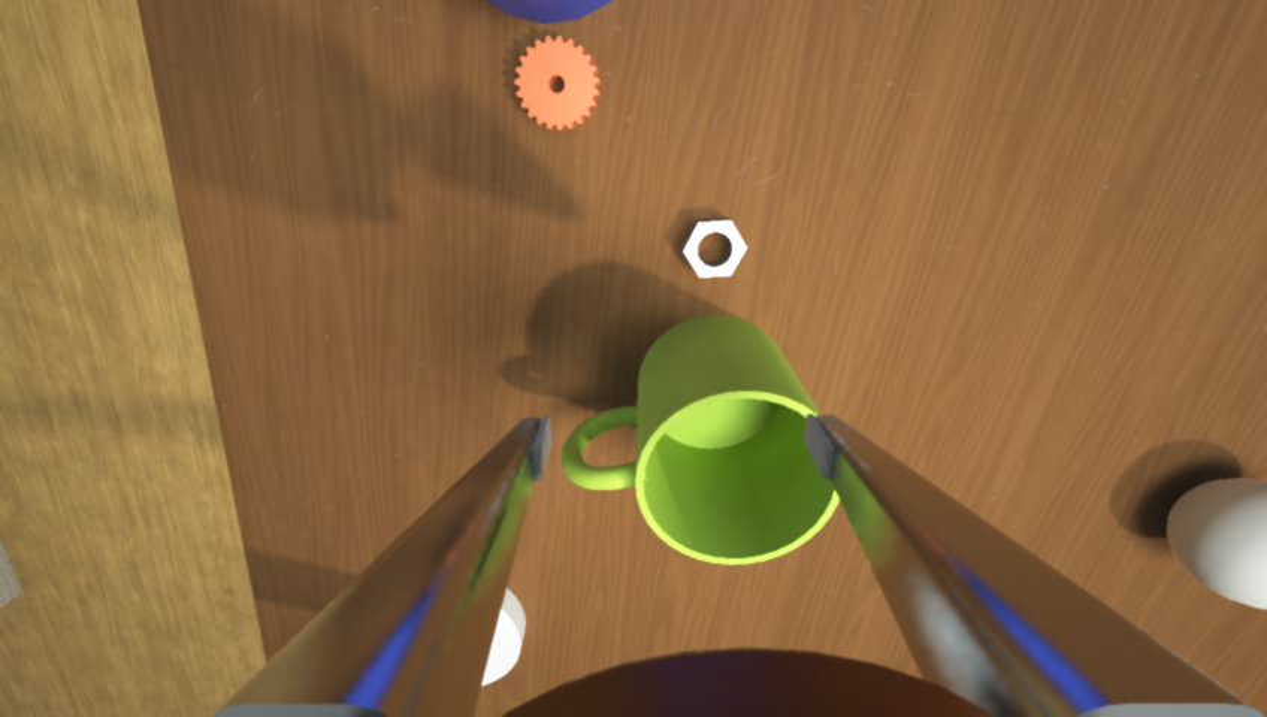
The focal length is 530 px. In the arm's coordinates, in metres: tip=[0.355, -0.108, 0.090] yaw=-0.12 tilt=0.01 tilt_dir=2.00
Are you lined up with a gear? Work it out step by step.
Gear: pixel (544, 78)
Where the gripper would land: (662, 299)
Gap right in the image ≈ -0.049 m
Gap up in the image ≈ 0.101 m
Image right, in the arm's axes = (cos(yaw), sin(yaw)) = (cos(-0.12), sin(-0.12)) = (0.993, -0.120)
Image up, in the arm's axes = (-sin(yaw), cos(yaw)) = (0.120, 0.993)
Move = gap right * image right + gap up * image up = -0.049 * (0.993, -0.120) + 0.101 * (0.120, 0.993) = (-0.037, 0.106) m
Goal = tip + move = (0.355, -0.108) + (-0.037, 0.106) = (0.318, -0.002) m
Distance to move = sqrt((-0.037)^2 + 0.106^2) = 0.112 m
Lined up (within 0.02 m)? 0.112 >= 0.02, so no
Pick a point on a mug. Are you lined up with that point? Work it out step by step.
Mug: pixel (719, 453)
Where the gripper would land: (662, 299)
Gap right in the image ≈ 0.032 m
Gap up in the image ≈ -0.087 m
Image right, in the arm's axes = (cos(yaw), sin(yaw)) = (cos(-0.12), sin(-0.12)) = (0.993, -0.120)
Image up, in the arm's axes = (-sin(yaw), cos(yaw)) = (0.120, 0.993)
Move = gap right * image right + gap up * image up = 0.032 * (0.993, -0.120) + (-0.087) * (0.120, 0.993) = (0.021, -0.090) m
Goal = tip + move = (0.355, -0.108) + (0.021, -0.090) = (0.376, -0.198) m
Distance to move = sqrt(0.021^2 + (-0.090)^2) = 0.092 m
Lined up (within 0.02 m)? 0.092 >= 0.02, so no
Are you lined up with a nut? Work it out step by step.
Nut: pixel (726, 259)
Where the gripper would land: (662, 299)
Gap right in the image ≈ 0.030 m
Gap up in the image ≈ 0.023 m
Image right, in the arm's axes = (cos(yaw), sin(yaw)) = (cos(-0.12), sin(-0.12)) = (0.993, -0.120)
Image up, in the arm's axes = (-sin(yaw), cos(yaw)) = (0.120, 0.993)
Move = gap right * image right + gap up * image up = 0.030 * (0.993, -0.120) + 0.023 * (0.120, 0.993) = (0.033, 0.019) m
Goal = tip + move = (0.355, -0.108) + (0.033, 0.019) = (0.388, -0.089) m
Distance to move = sqrt(0.033^2 + 0.019^2) = 0.038 m
Lined up (within 0.02 m)? 0.038 >= 0.02, so no
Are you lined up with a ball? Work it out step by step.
Ball: pixel (1224, 538)
Where the gripper would land: (662, 299)
Gap right in the image ≈ 0.286 m
Gap up in the image ≈ -0.119 m
Image right, in the arm's axes = (cos(yaw), sin(yaw)) = (cos(-0.12), sin(-0.12)) = (0.993, -0.120)
Image up, in the arm's axes = (-sin(yaw), cos(yaw)) = (0.120, 0.993)
Move = gap right * image right + gap up * image up = 0.286 * (0.993, -0.120) + (-0.119) * (0.120, 0.993) = (0.270, -0.152) m
Goal = tip + move = (0.355, -0.108) + (0.270, -0.152) = (0.625, -0.260) m
Distance to move = sqrt(0.270^2 + (-0.152)^2) = 0.310 m
Lined up (within 0.02 m)? 0.310 >= 0.02, so no
